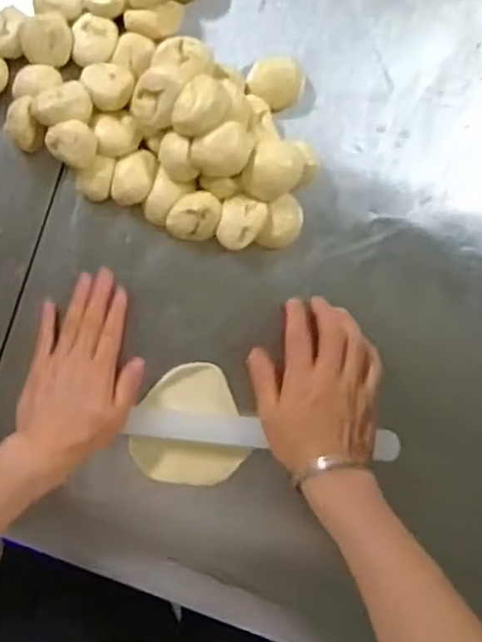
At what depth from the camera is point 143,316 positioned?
24.55 inches

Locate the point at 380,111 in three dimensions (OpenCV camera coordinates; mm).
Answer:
(125, -197, 629)

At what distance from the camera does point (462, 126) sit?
635 millimetres

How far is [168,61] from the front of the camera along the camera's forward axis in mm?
566

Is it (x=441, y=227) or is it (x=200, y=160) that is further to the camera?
(x=441, y=227)

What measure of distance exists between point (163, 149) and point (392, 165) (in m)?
0.212

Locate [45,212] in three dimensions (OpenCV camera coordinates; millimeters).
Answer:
(-189, -106, 609)

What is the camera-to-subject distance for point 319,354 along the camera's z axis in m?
0.586

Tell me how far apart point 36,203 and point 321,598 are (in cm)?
43.9

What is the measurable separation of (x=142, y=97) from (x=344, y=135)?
192 mm

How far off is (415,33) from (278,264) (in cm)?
24.8

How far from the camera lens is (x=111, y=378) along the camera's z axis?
57.6 centimetres

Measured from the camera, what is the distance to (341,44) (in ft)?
2.052

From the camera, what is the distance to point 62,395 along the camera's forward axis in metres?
0.551

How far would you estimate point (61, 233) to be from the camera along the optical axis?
0.610 m

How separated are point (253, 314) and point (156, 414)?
5.11 inches

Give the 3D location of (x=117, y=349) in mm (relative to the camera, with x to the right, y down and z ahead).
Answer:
(-114, 25, 587)

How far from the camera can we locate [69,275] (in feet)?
1.995

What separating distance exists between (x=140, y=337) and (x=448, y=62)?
1.255ft

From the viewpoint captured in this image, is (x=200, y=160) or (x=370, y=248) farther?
(x=370, y=248)

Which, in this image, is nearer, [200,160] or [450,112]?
[200,160]
